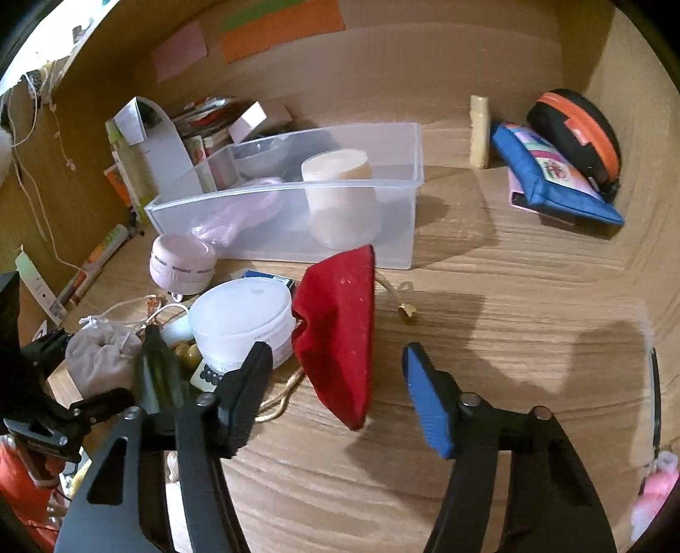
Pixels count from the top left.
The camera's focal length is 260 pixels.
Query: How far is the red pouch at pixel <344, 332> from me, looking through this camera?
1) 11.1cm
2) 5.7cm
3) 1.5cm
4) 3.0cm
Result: 1)
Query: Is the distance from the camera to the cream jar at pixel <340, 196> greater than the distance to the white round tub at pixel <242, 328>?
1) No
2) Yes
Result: 2)
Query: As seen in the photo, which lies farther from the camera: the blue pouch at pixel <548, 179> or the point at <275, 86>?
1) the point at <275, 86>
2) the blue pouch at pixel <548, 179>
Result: 1)
